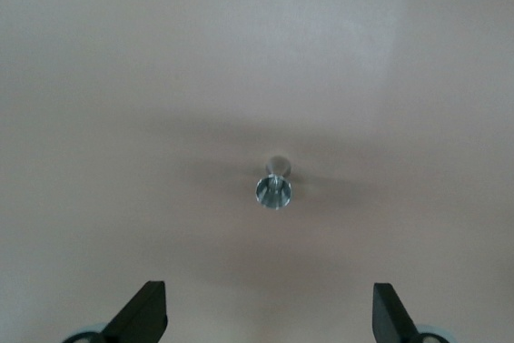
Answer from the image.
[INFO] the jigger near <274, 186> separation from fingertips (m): 0.313
